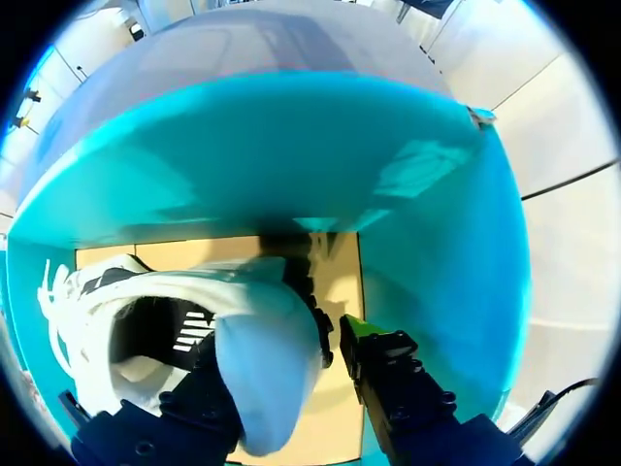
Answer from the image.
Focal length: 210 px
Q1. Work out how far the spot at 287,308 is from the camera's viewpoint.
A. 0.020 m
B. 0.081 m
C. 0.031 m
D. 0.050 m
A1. B

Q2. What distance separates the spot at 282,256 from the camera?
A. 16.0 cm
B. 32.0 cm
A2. A

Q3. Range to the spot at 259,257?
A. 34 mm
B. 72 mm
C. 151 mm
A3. C

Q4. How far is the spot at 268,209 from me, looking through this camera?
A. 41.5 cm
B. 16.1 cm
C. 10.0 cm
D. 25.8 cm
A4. C

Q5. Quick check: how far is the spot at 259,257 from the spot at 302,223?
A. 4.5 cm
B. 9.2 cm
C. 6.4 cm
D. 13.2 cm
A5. A

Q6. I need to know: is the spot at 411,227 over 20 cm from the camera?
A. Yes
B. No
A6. B

